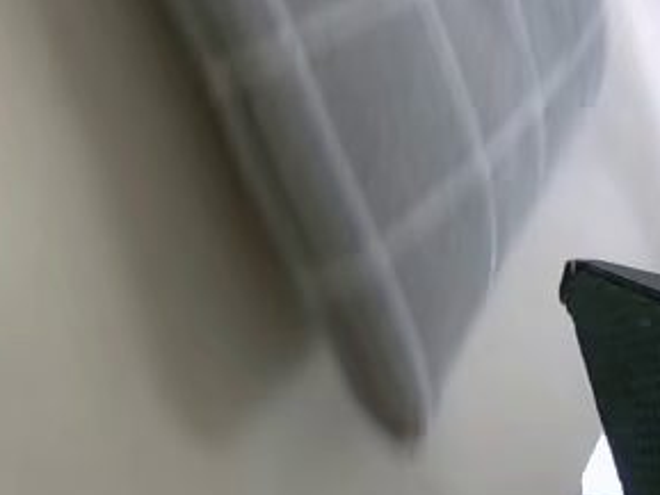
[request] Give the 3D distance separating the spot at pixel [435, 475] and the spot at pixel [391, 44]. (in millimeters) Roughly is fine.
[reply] The actual distance between the spot at pixel [435, 475] and the spot at pixel [391, 44] is close to 79 millimetres.
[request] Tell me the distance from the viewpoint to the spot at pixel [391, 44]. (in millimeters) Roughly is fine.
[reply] The estimated depth of the spot at pixel [391, 44] from the camera is 134 millimetres.
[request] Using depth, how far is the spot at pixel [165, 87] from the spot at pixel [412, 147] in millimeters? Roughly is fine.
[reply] The distance separating the spot at pixel [165, 87] and the spot at pixel [412, 147] is roughly 39 millimetres.
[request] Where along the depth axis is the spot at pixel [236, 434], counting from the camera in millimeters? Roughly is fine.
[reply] The estimated depth of the spot at pixel [236, 434] from the camera is 126 millimetres.
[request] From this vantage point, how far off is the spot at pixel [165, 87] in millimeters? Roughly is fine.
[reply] The spot at pixel [165, 87] sits 120 millimetres from the camera.
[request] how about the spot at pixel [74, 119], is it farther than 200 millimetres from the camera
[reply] Nope
